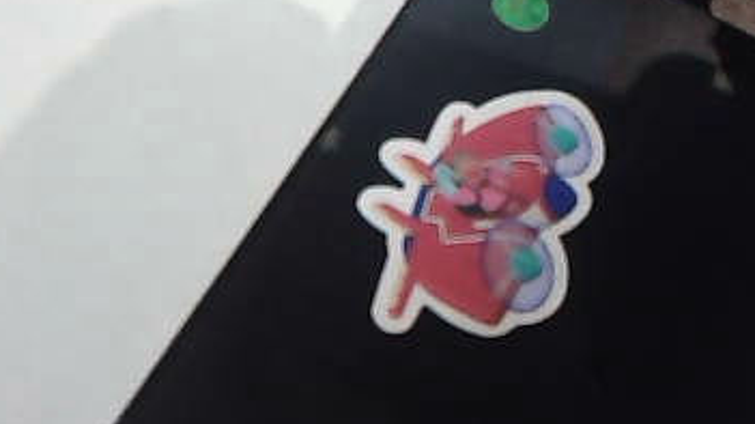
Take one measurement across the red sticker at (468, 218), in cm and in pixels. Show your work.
Real span ≈ 3.3 cm
Endpoints: (380, 231), (589, 202)
Span in the image = √((589 − 380)² + (231 − 202)²) = 211 px
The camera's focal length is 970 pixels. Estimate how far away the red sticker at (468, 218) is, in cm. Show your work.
Depth = focal length × real span / span in the image = 970 × 3.3 / 211 = 15.2 cm
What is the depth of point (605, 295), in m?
0.142
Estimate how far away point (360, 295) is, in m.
0.135
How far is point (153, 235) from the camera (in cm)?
16.3
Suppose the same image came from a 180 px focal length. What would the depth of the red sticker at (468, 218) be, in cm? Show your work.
Depth = focal length × real span / span in the image = 180 × 3.3 / 211 = 2.8 cm
